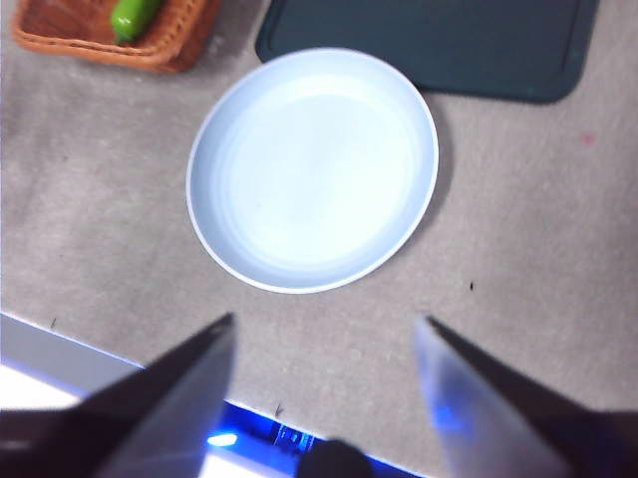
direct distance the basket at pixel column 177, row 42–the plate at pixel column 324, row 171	155 millimetres.
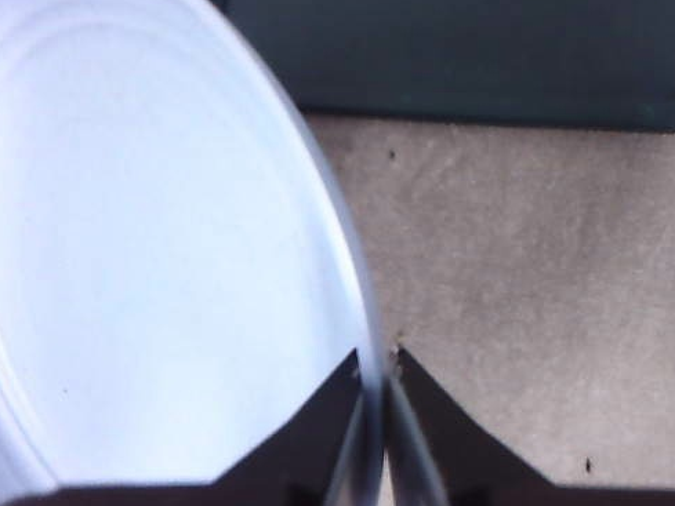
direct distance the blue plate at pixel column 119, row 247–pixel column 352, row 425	105 millimetres.
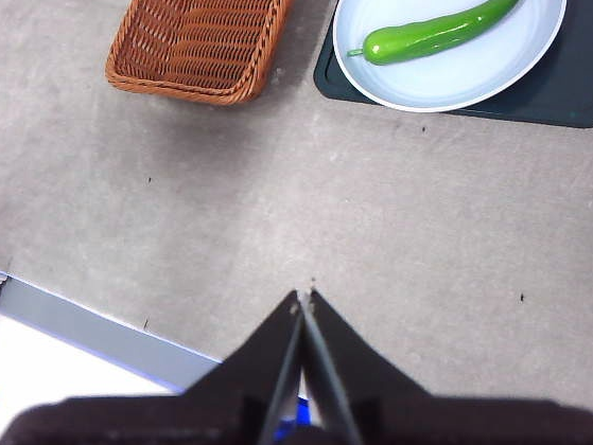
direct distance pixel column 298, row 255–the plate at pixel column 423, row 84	195 millimetres.
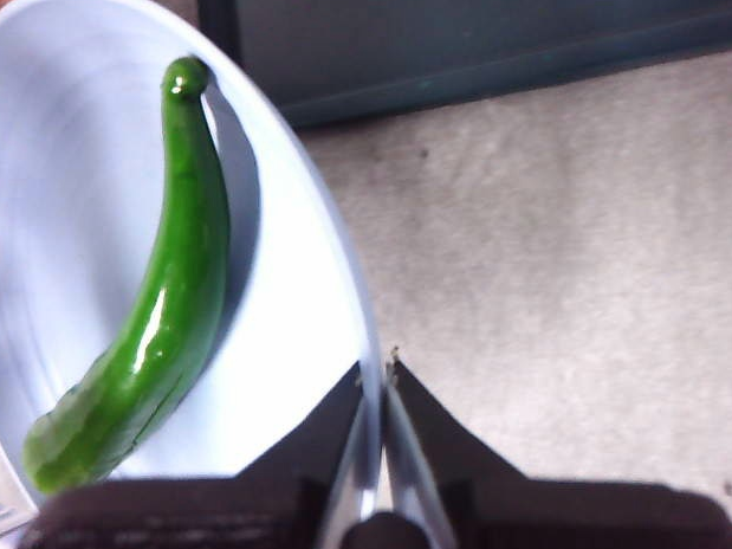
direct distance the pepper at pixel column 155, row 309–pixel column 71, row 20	81 millimetres.
